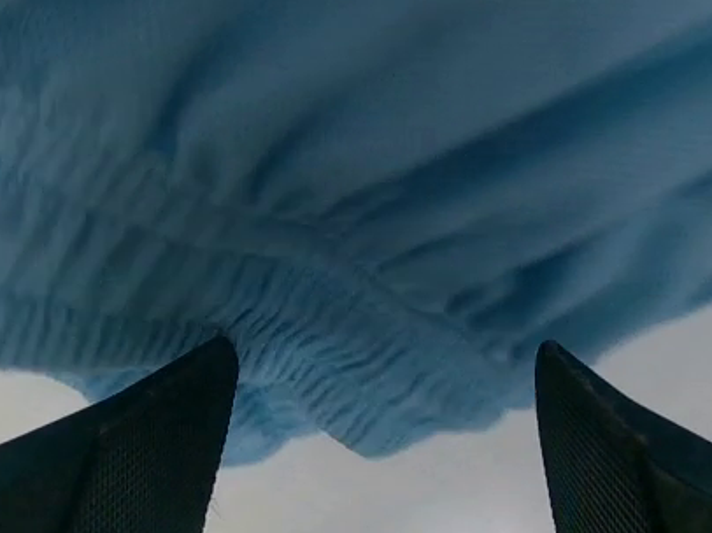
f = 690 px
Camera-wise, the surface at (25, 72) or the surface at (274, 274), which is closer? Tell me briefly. It's the surface at (25, 72).
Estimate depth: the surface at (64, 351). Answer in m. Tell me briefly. 0.148m, roughly.
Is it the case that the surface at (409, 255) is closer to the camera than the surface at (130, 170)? No.
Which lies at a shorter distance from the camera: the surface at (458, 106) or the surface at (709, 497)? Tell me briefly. Going with the surface at (709, 497).
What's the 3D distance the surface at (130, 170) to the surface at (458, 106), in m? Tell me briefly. About 0.073m, straight-line.
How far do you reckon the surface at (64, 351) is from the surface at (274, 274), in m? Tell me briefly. The distance is about 0.047m.
